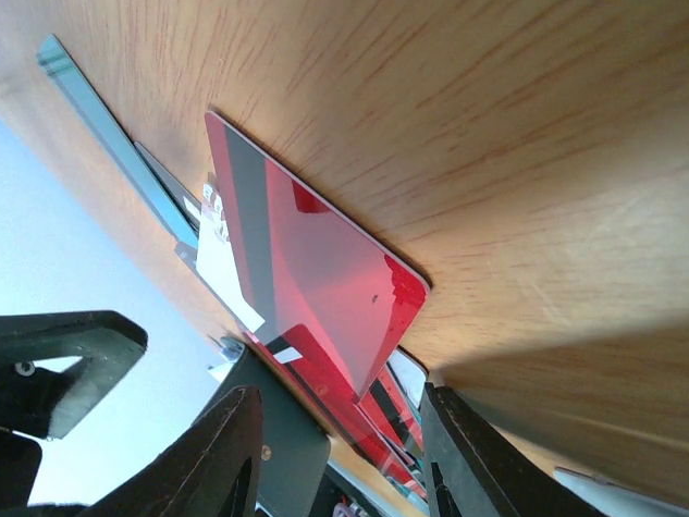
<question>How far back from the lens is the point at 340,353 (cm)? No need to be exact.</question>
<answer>12 centimeters</answer>
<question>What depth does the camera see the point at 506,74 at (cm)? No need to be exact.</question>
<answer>4 centimeters</answer>
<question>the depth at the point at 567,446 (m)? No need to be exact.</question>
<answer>0.07 meters</answer>
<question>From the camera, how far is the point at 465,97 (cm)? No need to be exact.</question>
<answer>4 centimeters</answer>
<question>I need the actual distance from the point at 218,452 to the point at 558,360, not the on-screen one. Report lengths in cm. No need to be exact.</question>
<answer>5 centimeters</answer>
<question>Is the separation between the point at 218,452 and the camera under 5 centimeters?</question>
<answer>Nope</answer>
